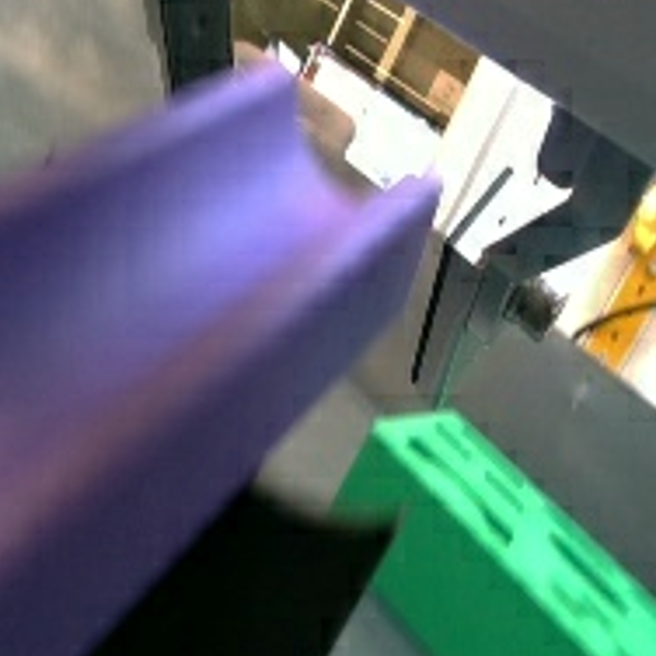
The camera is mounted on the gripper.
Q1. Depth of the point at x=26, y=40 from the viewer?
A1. Approx. 0.352 metres

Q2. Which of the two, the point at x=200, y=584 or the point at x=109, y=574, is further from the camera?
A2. The point at x=200, y=584

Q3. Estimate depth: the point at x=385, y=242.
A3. Approx. 0.123 metres

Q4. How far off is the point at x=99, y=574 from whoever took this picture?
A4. Approx. 0.090 metres

